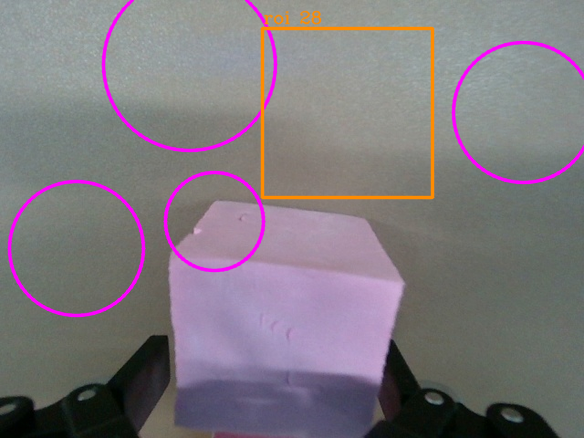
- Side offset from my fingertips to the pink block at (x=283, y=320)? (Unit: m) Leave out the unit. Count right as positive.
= 0.007
